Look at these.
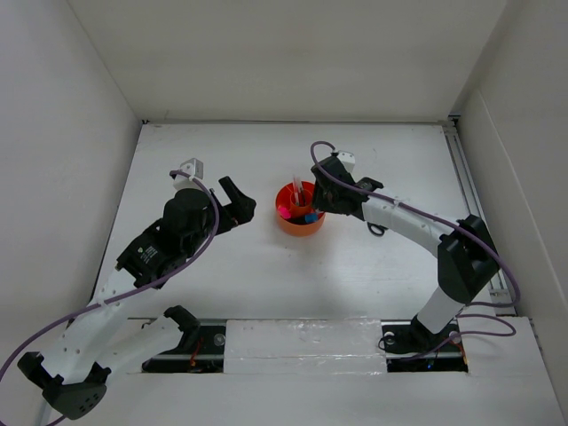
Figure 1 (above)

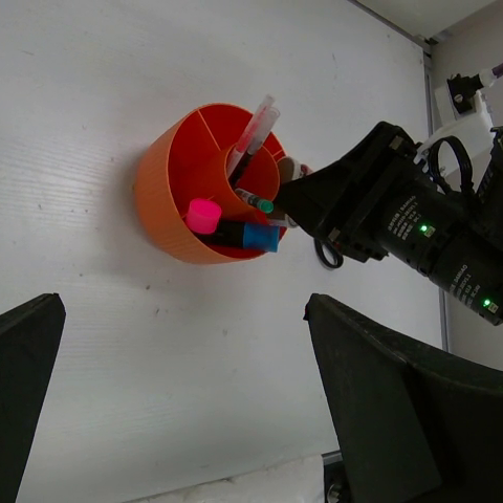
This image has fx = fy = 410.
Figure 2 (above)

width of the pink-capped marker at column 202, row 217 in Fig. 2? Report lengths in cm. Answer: approximately 2.6 centimetres
